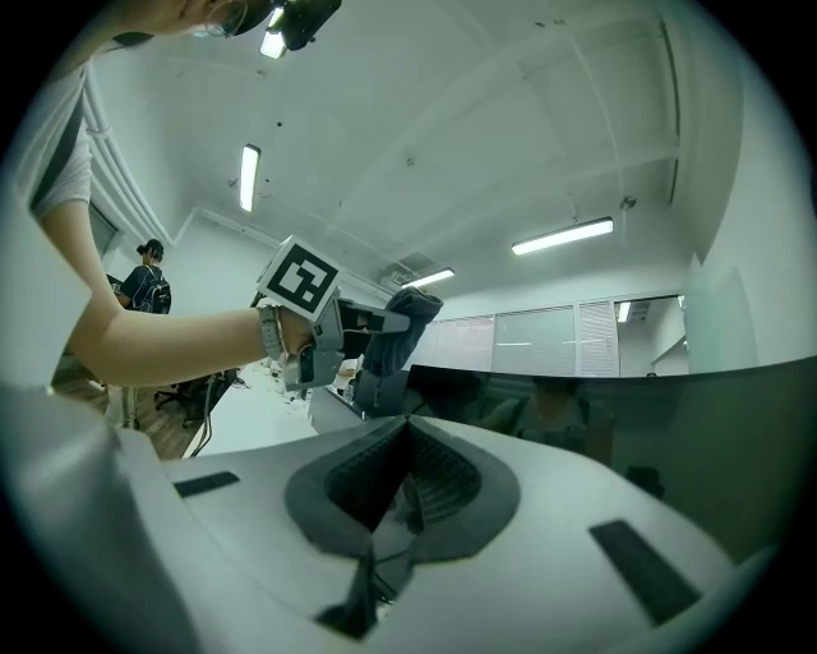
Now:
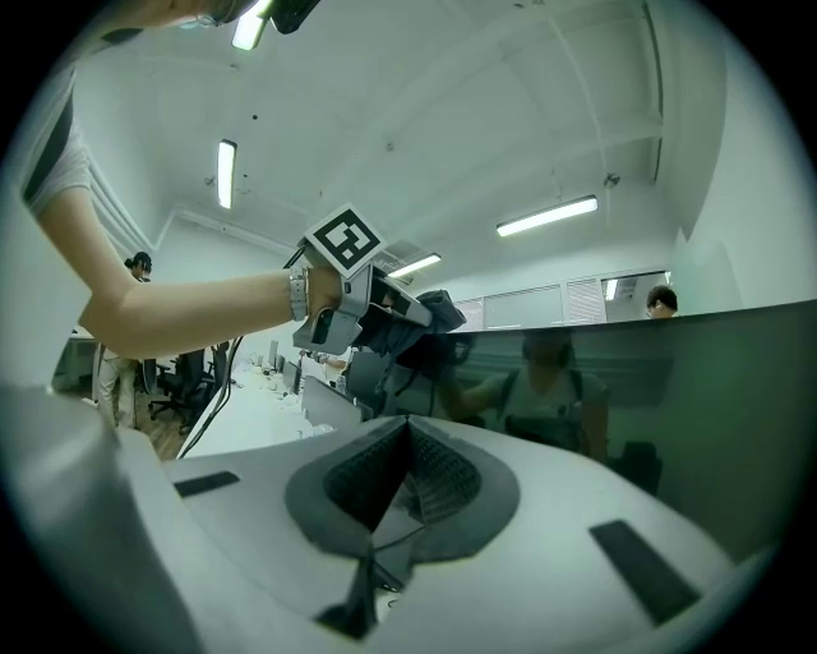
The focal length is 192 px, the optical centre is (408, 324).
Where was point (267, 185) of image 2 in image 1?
[288, 192]
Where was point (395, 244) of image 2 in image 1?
[408, 256]
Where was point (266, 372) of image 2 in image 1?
[274, 374]
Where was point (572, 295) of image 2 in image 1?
[585, 316]
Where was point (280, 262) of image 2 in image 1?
hidden
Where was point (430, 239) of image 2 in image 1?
[445, 254]
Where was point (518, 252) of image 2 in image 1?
[532, 271]
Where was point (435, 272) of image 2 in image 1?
[448, 287]
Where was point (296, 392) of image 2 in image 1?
[303, 398]
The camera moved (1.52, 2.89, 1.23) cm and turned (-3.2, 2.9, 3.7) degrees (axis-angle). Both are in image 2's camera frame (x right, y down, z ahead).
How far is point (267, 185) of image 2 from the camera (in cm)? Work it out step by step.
Same point in image 1: (288, 192)
Lens distortion: too large to triangulate
Estimated depth ≈ 216.9 cm
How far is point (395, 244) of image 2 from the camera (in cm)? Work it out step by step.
Same point in image 1: (408, 256)
Lens distortion: small
With the camera's turn undone = (408, 256) rotated by (3.2, -2.9, -3.7) degrees = (393, 244)
Shift in x = 393 − 395 = -2 px, too small to triangulate
Estimated depth ≈ 378.8 cm
